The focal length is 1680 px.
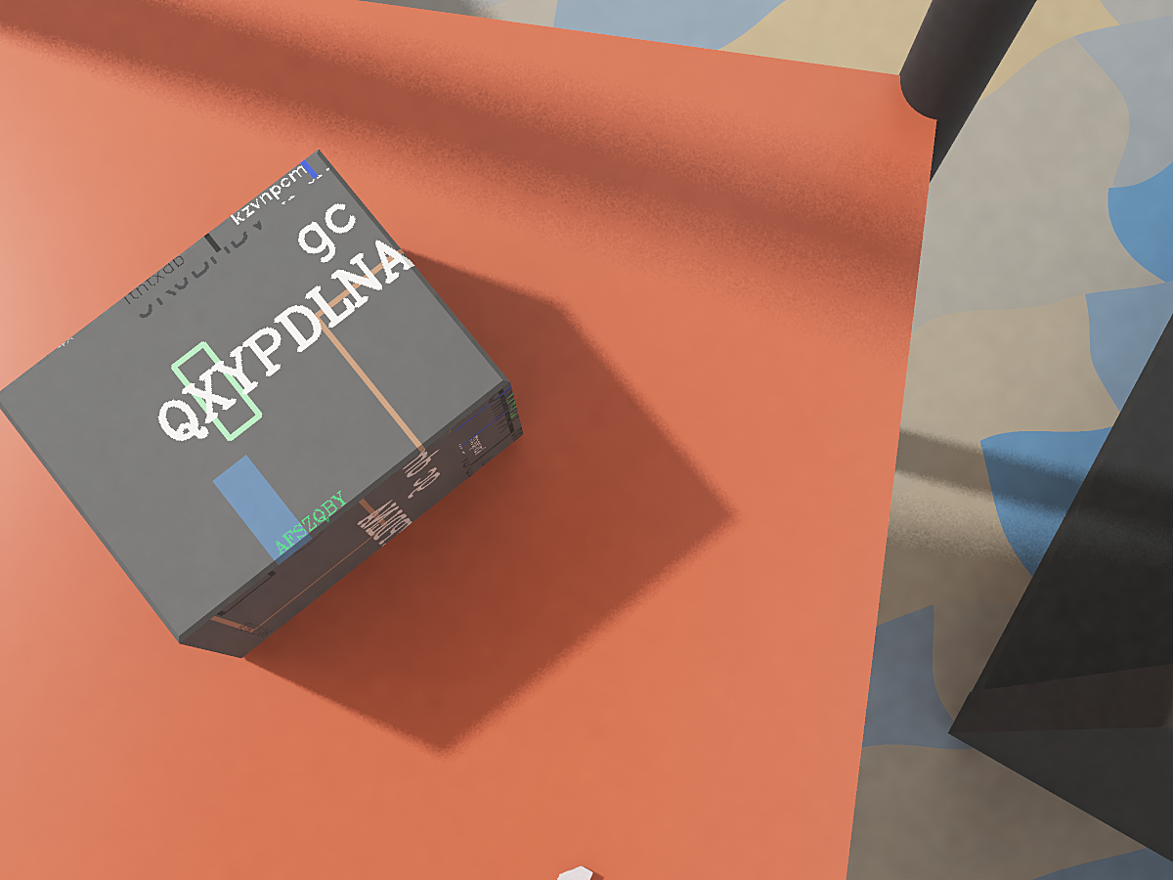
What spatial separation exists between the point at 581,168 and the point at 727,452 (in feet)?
0.198

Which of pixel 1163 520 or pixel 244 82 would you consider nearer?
pixel 244 82

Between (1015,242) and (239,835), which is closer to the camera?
(239,835)

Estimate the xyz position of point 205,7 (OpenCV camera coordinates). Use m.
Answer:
(-0.073, -0.083, 0.323)

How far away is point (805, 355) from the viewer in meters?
0.310

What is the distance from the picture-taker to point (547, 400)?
12.14 inches

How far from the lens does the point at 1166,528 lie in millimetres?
620

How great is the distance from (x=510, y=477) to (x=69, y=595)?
8.2cm

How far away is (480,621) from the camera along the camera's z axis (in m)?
0.301

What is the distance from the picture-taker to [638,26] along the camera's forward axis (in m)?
0.675

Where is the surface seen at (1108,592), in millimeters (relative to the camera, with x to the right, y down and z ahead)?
(192, 56, 616)

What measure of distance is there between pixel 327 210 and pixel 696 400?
0.261 feet

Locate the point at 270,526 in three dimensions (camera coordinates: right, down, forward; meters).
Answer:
(-0.049, 0.013, 0.258)

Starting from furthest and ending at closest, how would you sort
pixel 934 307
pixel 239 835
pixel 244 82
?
pixel 934 307
pixel 244 82
pixel 239 835

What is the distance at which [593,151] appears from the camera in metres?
0.317

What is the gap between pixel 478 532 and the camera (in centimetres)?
30.4

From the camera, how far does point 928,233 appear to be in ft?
2.161

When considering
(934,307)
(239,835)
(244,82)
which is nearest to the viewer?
(239,835)

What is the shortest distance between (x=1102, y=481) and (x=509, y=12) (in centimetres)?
29.6

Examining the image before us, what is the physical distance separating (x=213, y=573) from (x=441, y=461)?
0.042 meters

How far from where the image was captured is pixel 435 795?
0.296 metres

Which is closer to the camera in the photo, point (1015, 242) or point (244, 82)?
point (244, 82)

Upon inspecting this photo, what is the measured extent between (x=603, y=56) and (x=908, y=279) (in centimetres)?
7.2
